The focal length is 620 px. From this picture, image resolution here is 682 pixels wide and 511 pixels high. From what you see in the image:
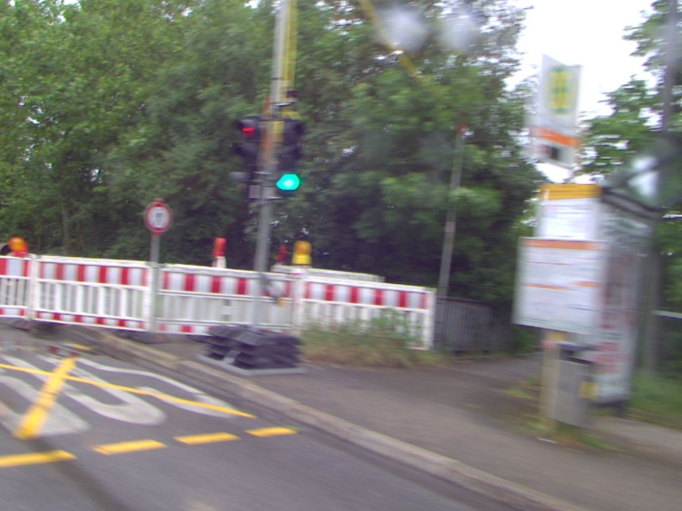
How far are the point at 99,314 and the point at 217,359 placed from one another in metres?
3.99

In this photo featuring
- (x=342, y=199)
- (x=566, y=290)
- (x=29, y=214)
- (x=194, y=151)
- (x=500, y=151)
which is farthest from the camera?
(x=29, y=214)

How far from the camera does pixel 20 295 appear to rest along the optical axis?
12.9 m

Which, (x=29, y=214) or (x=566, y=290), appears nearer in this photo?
(x=566, y=290)

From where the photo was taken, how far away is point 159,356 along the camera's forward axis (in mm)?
7927

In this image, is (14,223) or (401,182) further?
(14,223)

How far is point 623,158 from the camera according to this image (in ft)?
34.6

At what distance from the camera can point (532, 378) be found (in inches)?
347

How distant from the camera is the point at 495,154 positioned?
11660mm

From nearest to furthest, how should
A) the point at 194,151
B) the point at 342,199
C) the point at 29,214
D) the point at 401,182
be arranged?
the point at 401,182, the point at 342,199, the point at 194,151, the point at 29,214

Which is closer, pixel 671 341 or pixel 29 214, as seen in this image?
pixel 671 341

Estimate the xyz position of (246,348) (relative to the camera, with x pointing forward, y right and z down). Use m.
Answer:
(7.41, -1.15, 1.08)

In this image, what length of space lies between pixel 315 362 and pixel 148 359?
2.28 meters

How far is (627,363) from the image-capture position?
23.5 feet

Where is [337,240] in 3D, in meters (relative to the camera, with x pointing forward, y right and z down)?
(12.25, -0.08, -0.28)

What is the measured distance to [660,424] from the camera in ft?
23.5

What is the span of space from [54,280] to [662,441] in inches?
324

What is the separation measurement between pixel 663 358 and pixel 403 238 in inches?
186

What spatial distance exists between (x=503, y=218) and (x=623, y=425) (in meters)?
4.78

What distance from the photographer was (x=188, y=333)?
29.4ft

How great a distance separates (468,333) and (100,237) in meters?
12.2

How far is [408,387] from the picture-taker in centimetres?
774

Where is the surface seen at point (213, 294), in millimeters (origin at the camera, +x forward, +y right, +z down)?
(9116, -1907, 557)
